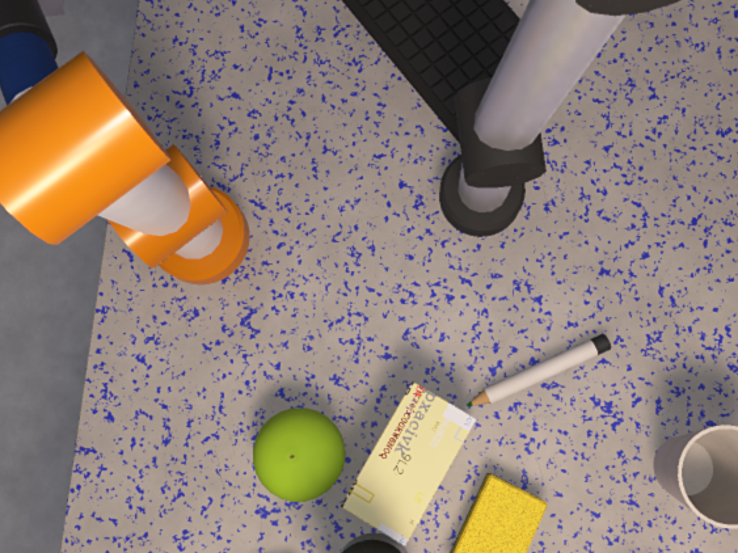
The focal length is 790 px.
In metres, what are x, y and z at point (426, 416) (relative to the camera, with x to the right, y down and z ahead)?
(0.050, 0.122, 0.690)

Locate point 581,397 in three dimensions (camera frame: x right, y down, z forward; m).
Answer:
(0.205, 0.117, 0.761)

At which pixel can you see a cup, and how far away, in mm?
(720, 475), 725 mm

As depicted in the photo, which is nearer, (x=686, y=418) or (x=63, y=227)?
(x=63, y=227)

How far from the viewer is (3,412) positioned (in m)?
1.611

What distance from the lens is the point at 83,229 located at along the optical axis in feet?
5.468

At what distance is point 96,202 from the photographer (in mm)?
432

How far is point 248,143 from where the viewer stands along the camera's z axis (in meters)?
0.823

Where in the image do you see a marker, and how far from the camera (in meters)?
(542, 371), 0.751 meters

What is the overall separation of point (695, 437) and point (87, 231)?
4.431 feet

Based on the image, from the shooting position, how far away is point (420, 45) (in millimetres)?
813

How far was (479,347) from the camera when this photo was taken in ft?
2.542

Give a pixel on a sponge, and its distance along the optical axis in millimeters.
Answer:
[497, 533], 716 millimeters

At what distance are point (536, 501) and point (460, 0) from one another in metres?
0.505

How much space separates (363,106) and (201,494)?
0.420m

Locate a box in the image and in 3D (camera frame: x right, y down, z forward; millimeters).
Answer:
(408,463), at (34, 161, 684)

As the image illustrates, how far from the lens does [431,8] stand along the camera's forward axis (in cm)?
82.2

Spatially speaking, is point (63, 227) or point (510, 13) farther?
point (510, 13)

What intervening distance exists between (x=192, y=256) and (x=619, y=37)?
0.490m

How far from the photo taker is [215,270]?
2.517 ft

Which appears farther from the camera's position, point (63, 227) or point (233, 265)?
point (233, 265)
